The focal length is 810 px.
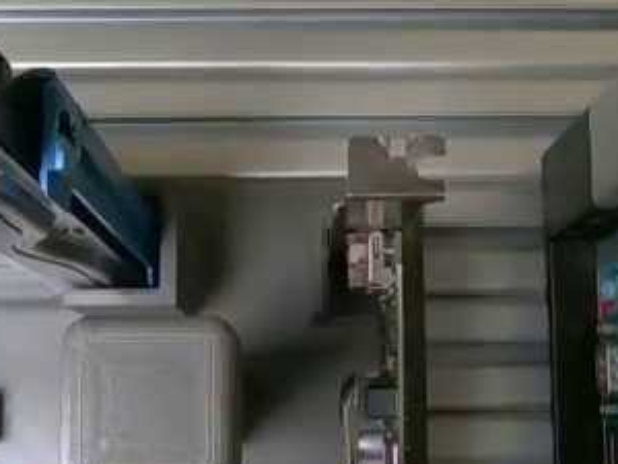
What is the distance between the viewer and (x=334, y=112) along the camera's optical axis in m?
0.294

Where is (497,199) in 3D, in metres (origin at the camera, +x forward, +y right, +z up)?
(0.287, 0.066, 0.011)

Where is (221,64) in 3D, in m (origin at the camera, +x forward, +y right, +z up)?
(0.298, -0.031, 0.058)

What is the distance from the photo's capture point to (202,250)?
27.7 cm

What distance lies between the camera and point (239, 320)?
27.2 cm

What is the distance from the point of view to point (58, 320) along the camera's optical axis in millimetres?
269

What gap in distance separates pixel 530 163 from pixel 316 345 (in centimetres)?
9.8

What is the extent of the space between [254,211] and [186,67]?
0.059 meters

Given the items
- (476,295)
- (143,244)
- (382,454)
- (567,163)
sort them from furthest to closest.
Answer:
(476,295)
(567,163)
(143,244)
(382,454)

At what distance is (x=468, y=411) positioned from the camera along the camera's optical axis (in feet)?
0.892

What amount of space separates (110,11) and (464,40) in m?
0.127

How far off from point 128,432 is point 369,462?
0.083m

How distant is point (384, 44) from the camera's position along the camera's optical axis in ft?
0.984

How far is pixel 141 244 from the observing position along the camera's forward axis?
0.760ft

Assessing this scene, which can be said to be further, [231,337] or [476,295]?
[476,295]

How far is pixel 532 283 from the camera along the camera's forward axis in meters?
0.281

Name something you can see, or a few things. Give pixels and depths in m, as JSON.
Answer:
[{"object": "flat green-and-black gpu", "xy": [382, 432], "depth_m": 0.193}]

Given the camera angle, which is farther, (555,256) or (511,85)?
(511,85)
